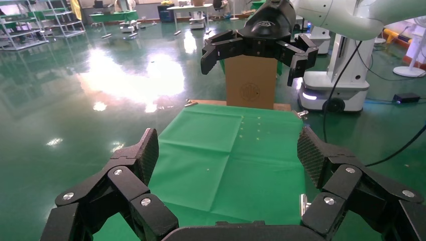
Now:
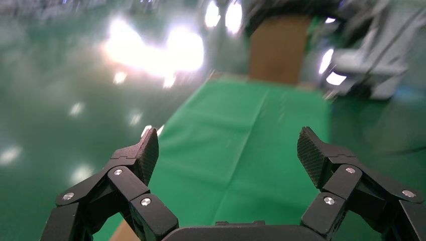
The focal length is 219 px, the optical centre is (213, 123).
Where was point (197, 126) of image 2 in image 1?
[177, 153]
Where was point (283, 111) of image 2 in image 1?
[260, 132]
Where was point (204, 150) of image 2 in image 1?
[184, 177]
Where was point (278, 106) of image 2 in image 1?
[255, 128]
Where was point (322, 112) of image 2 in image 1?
[296, 131]
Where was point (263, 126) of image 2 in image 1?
[241, 149]
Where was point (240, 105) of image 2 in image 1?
[218, 129]
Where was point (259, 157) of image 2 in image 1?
[239, 180]
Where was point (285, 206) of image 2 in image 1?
hidden
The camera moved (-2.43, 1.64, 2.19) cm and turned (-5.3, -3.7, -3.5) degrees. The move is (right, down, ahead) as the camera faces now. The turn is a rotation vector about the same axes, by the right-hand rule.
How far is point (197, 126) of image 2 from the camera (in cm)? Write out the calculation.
In image 1: (177, 153)
Lens distortion: small
Without the rotation = (177, 153) rotated by (5.3, 3.7, 3.5) degrees = (191, 131)
Parallax in x = 191 − 197 = -6 px, too small to triangulate
Depth by eye ≈ 75.5 cm
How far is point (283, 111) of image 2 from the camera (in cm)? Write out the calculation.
In image 1: (260, 132)
Lens distortion: small
Without the rotation = (260, 132) rotated by (5.3, 3.7, 3.5) degrees = (275, 115)
Parallax in x = 275 − 283 = -8 px, too small to triangulate
Depth by eye ≈ 82.1 cm
